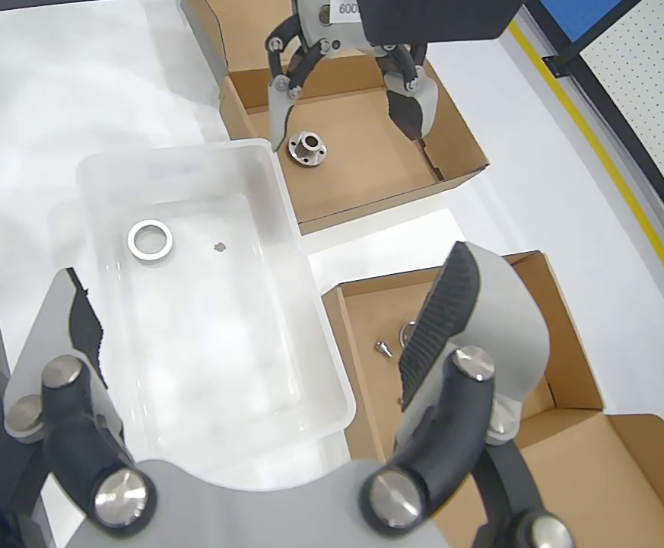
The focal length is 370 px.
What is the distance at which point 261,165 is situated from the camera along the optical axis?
0.388 metres

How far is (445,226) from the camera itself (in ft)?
1.830

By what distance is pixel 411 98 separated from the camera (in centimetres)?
27.5

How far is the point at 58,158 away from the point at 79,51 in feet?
0.540

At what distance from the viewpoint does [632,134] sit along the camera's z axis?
1.798 meters

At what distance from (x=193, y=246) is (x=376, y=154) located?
0.983 feet

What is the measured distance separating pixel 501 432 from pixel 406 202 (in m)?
0.470

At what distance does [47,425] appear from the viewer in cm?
6.8

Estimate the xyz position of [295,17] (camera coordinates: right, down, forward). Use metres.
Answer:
(-0.023, -0.166, 0.220)

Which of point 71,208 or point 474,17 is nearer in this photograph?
point 474,17

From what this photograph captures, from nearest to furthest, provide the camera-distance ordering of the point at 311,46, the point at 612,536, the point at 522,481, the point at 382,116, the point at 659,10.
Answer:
the point at 522,481 → the point at 311,46 → the point at 612,536 → the point at 382,116 → the point at 659,10

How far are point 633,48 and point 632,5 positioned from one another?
7.00 inches

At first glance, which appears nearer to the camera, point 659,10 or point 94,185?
point 94,185

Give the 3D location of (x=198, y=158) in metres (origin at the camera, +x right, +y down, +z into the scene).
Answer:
(-0.144, -0.118, 0.366)

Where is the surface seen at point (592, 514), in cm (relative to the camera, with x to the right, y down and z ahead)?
(26.0, 24.2, 42.0)

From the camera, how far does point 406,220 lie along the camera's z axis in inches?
20.99

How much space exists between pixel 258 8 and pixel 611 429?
705mm

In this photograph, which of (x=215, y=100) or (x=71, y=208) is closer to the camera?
(x=71, y=208)

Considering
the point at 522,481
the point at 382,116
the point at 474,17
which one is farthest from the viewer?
the point at 382,116

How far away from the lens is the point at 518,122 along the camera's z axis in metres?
1.677

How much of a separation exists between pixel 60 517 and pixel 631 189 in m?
2.349

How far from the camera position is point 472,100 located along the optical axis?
160.1 cm

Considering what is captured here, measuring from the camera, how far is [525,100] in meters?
1.743
